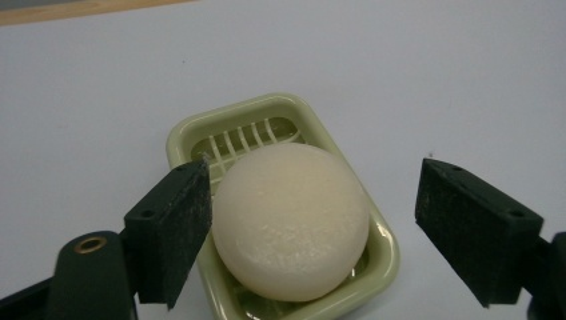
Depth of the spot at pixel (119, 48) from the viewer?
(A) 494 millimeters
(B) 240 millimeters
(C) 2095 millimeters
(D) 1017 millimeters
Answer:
B
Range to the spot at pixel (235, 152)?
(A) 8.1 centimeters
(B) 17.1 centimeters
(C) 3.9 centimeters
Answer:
B
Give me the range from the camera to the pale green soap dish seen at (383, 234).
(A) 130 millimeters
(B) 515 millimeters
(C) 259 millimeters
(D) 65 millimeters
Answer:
A
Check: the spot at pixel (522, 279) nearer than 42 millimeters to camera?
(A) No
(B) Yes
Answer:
A
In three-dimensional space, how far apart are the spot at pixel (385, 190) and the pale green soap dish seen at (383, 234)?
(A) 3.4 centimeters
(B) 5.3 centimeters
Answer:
B
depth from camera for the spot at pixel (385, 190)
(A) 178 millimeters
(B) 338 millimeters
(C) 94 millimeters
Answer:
A
